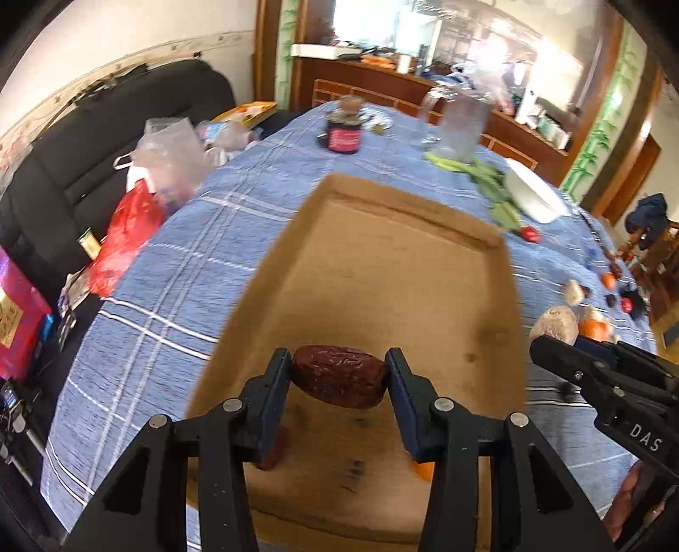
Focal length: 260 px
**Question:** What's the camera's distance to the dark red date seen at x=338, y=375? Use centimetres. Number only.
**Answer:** 10.6

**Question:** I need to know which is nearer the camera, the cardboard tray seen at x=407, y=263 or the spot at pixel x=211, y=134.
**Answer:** cardboard tray seen at x=407, y=263

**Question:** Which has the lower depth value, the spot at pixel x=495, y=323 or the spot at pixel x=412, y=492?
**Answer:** spot at pixel x=412, y=492

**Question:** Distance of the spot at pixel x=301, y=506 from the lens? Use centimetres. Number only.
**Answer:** 11.7

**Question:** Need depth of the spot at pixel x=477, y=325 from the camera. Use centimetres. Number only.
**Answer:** 21.3

